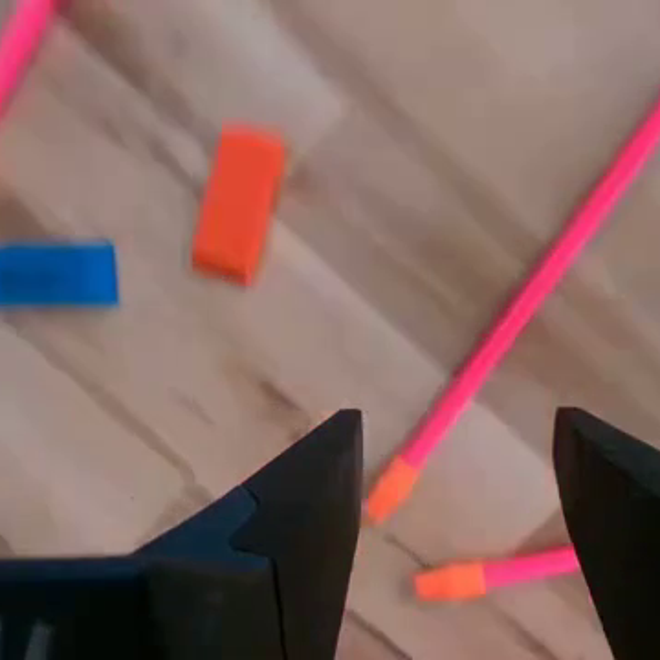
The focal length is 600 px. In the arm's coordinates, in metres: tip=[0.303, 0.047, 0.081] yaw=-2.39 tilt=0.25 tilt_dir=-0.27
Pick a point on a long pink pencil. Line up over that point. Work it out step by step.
Long pink pencil: at (545, 283)
Going straight down, the gripper lands at: (479, 347)
Gap right in the picture: about 0.021 m
Gap up in the picture: about 0.021 m
Picture right, in the arm's axes = (cos(yaw), sin(yaw)) = (cos(-2.39), sin(-2.39)) = (-0.731, -0.683)
Picture up, in the arm's axes = (-sin(yaw), cos(yaw)) = (0.683, -0.731)
Move = gap right * picture right + gap up * picture up = 0.021 * (-0.731, -0.683) + 0.021 * (0.683, -0.731) = (-0.001, -0.030) m
Goal = tip + move = (0.303, 0.047) + (-0.001, -0.030) = (0.302, 0.017) m
Length of the move = sqrt((-0.001)^2 + (-0.030)^2) = 0.030 m
Already lined up (within 0.02 m)? 0.030 >= 0.02, so no
